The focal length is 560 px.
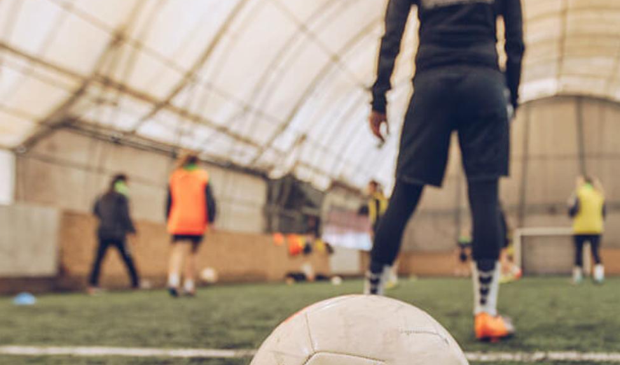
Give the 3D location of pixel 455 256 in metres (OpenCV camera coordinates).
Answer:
(5.96, 2.99, 21.87)

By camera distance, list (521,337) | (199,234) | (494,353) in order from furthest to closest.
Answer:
(199,234) > (521,337) > (494,353)

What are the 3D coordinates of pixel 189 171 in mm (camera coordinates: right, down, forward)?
(-1392, -102, 7490)

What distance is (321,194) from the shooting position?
805 inches

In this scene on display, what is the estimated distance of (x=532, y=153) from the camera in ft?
70.7

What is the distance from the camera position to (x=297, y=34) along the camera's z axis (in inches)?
547

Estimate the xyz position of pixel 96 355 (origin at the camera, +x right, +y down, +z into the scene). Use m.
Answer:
(-0.96, 0.82, 2.83)

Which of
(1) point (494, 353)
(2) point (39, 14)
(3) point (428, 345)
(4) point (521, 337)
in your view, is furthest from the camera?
(2) point (39, 14)

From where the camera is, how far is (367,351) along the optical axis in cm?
86

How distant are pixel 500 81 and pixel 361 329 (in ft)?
6.49

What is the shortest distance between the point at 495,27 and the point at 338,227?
63.7 ft

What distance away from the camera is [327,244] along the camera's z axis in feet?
58.3

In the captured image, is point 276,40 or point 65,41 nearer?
point 65,41

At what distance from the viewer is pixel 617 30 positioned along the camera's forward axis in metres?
17.1

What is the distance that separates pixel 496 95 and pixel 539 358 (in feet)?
3.97

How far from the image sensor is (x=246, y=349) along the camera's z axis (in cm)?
285

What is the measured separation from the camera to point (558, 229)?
20.9 meters

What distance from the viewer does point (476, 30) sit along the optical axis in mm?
2580

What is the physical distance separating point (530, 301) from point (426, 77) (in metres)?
3.86

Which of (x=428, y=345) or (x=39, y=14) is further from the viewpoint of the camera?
(x=39, y=14)

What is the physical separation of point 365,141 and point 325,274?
5908 mm

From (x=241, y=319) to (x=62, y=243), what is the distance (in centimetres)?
665

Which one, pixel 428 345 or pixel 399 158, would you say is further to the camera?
pixel 399 158
